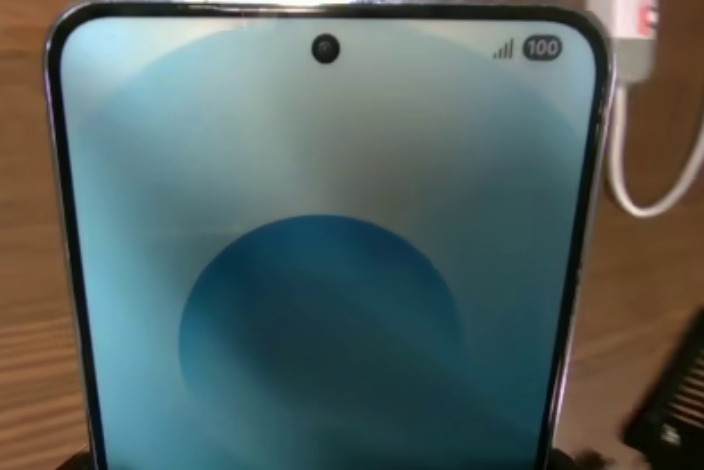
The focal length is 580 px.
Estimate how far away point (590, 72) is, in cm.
7.2
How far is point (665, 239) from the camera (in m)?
0.547
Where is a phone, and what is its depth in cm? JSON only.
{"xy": [326, 151], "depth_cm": 7.5}
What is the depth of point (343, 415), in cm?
8.7
